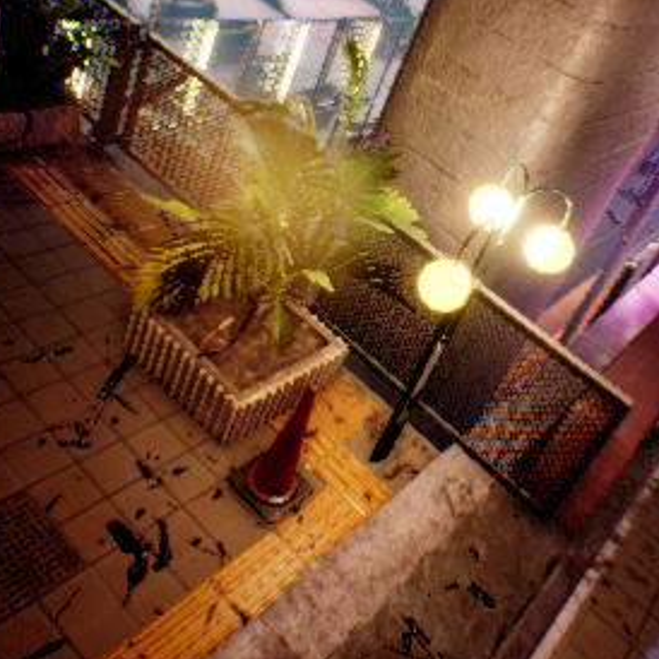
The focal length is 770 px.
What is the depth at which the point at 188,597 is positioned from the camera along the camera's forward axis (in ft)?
14.4

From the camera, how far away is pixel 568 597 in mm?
5370

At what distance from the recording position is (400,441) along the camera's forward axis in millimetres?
5692

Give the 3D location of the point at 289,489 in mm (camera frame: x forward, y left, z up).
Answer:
(4967, 203, -929)

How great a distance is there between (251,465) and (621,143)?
14.1 ft

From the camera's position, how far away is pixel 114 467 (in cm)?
484

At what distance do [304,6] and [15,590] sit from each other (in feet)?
103

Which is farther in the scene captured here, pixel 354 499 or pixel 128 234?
pixel 128 234

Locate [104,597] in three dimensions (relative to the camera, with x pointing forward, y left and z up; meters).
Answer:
(4.29, 1.08, -1.29)

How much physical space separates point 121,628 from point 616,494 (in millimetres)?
3871

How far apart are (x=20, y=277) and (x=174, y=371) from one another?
1.43 m

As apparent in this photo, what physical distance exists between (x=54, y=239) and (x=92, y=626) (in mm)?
3031

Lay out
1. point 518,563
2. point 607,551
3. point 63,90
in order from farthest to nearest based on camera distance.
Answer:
1. point 63,90
2. point 607,551
3. point 518,563

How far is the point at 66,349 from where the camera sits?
17.6 ft

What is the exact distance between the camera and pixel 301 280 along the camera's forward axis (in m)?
5.92

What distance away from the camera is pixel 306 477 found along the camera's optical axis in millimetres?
5210

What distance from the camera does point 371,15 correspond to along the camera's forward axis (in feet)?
112

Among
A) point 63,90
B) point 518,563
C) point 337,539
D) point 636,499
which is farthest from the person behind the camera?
point 63,90

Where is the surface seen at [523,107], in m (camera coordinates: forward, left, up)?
(5.24, -1.40, 1.61)

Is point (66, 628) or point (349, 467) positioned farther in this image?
point (349, 467)

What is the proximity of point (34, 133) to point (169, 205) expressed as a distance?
2244 mm

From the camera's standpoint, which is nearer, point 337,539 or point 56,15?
point 337,539

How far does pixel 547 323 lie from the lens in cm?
1932
